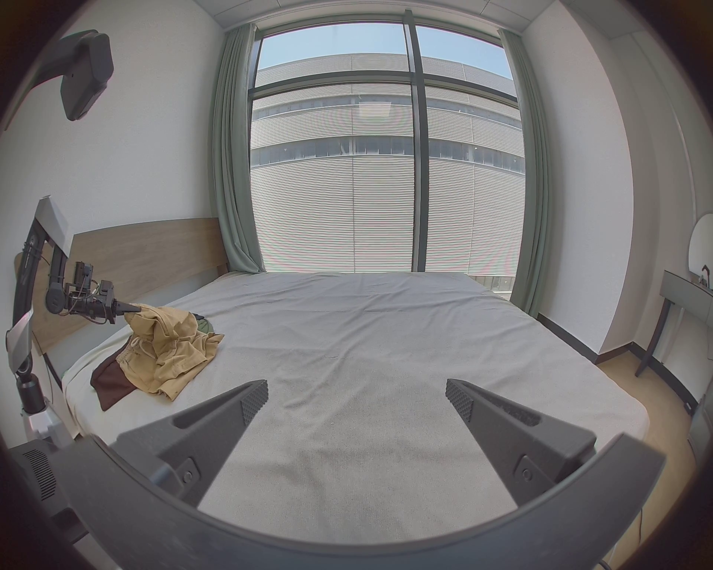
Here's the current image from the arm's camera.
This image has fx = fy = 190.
At what distance from the camera does the spot at pixel (x=527, y=258) appear?
A) 0.7 metres
B) 0.4 metres
C) 1.2 metres
Answer: C
Work out how far the spot at pixel (x=253, y=359) is from the camera's viewpoint.
A) 0.5 metres
B) 1.1 metres
Answer: A
Which is further off, the spot at pixel (x=258, y=449) or the spot at pixel (x=339, y=245)?
A) the spot at pixel (x=339, y=245)
B) the spot at pixel (x=258, y=449)
Answer: A
Between the spot at pixel (x=482, y=264) and the spot at pixel (x=433, y=362), which is further from where the shot was taken?
A) the spot at pixel (x=482, y=264)
B) the spot at pixel (x=433, y=362)
Answer: A
Tell me if the spot at pixel (x=459, y=213) is beyond 1.9 metres from the camera.
A) Yes
B) No
Answer: B
